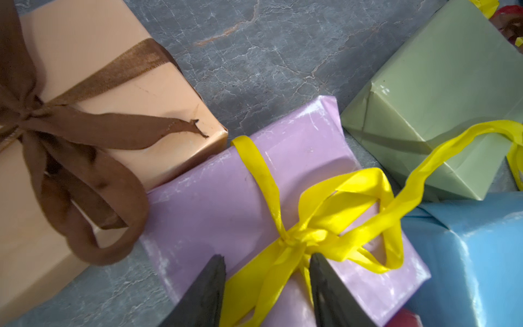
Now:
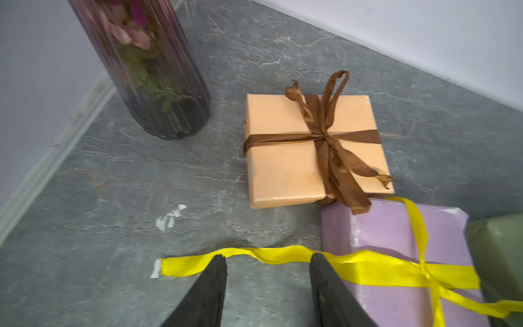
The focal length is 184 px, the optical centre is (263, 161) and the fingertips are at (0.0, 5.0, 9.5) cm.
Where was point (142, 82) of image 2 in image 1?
out of view
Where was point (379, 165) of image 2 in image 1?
[179, 102]
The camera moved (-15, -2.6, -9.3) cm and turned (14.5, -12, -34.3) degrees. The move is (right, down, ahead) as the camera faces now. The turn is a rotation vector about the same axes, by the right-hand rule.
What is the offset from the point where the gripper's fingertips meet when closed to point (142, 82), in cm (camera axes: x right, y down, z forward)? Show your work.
Match in image 1: out of view, so can't triangulate
Estimated depth ≈ 18.3 cm
Right of the camera ≈ -12.1 cm
Down from the camera ≈ -7.4 cm
Offset = (right, down, depth) - fingertips = (-12.1, -7.4, 18.3) - (0.0, 5.0, 9.5) = (-12.1, -12.4, 8.8) cm
Between the fingers? no
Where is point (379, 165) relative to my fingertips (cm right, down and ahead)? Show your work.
Match in image 1: (179, 102)
Lens distortion: small
With the camera's turn undone = (179, 102) rotated by (-14.5, 12, 34.3) degrees = (253, 128)
Shift in x = 253 - 379 = -126 px
Pixels from centre = 253 - 263 = -10 px
Depth = (focal length · move right - pixels from centre · move ahead) / shift = (184 · (-15) - (-10) · (-9.3)) / (-126) = (-2760 - 93) / (-126) = -2853 / (-126) = 22.6 cm
Right of the camera = (x - centre x) · depth / focal length = (379 - 263) · 22.6 / 184 = 14.2 cm
Down from the camera = (y - centre y) · depth / focal length = (165 - 161) · 22.6 / 184 = 0.5 cm
Offset = (right, down, depth) - fingertips = (14.2, 0.5, 22.6) - (0.0, 5.0, 9.5) = (14.2, -4.5, 13.1) cm
Between the fingers? no
